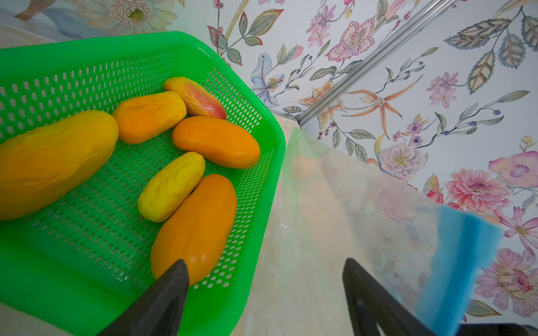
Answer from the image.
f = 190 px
Checking alignment with the green basket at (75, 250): does the arm go left or right? Use a full sentence.

The side of the gripper that the green basket is on is the left.

How much further along its pointing direction must the tool tip go to reach the level of the green basket? Roughly is fine. Use a full sentence.

Looking down the gripper's axis, the fingertips are behind the green basket by 6 cm.

